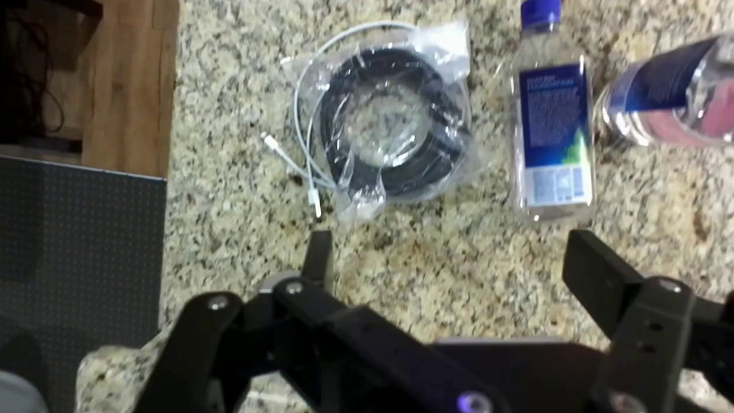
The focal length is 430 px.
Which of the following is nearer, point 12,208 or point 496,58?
point 496,58

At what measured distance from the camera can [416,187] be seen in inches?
15.02

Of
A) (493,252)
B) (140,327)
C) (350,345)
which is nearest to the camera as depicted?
(350,345)

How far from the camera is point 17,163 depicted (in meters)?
1.34

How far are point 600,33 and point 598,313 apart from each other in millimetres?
328

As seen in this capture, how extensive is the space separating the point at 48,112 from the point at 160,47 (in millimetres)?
405

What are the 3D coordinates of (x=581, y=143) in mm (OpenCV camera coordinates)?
(160, -47, 320)

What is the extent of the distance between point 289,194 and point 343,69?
0.425 ft

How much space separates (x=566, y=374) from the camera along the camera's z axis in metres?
0.09

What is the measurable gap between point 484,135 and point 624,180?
13.6cm

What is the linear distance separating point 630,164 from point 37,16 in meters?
1.59

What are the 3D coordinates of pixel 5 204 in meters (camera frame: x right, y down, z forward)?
(-1.133, -0.007, 1.361)

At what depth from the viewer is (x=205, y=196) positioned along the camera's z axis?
42.7cm

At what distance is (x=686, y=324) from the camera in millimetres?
95

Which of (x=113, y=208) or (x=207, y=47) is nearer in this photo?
(x=207, y=47)

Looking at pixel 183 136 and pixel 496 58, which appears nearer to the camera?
pixel 496 58

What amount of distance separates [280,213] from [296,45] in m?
0.16

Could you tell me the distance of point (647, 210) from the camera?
1.304ft

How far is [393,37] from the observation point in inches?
15.30

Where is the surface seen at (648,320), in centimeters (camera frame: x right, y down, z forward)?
(6.3, 2.6, 9.6)

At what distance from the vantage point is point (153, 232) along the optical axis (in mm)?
1341

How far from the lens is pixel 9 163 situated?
1.34m

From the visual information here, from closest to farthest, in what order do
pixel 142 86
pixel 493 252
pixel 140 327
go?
pixel 493 252
pixel 142 86
pixel 140 327
